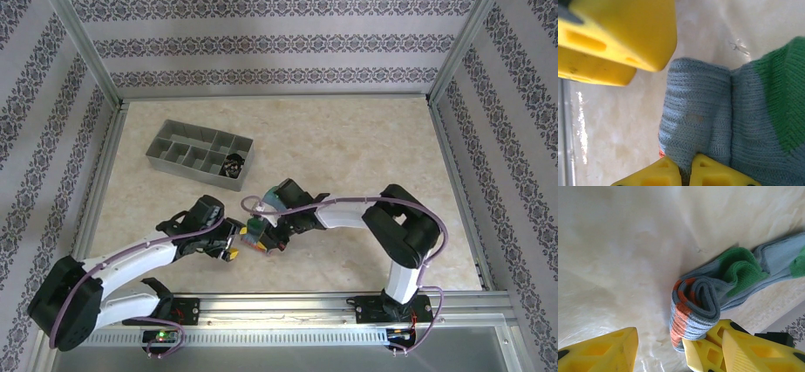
Between the point at [725, 31] and the point at [711, 107], how far is it?
1. 53.0 cm
2. 11.9 cm
3. 5.7 cm
4. 25.1 cm
Answer: 3. 5.7 cm
The sock at [699, 119] is how far from the camera?
1. 8.5 cm
2. 4.8 cm
Answer: 1. 8.5 cm
Could you estimate how far the point at [774, 167] is from the camera?
1. 31.0 cm
2. 12.6 cm
3. 8.0 cm
4. 19.8 cm
Answer: 3. 8.0 cm
Is the point at [654, 154] or the point at [561, 62] the nearer one?
1. the point at [561, 62]
2. the point at [654, 154]
Answer: 1. the point at [561, 62]
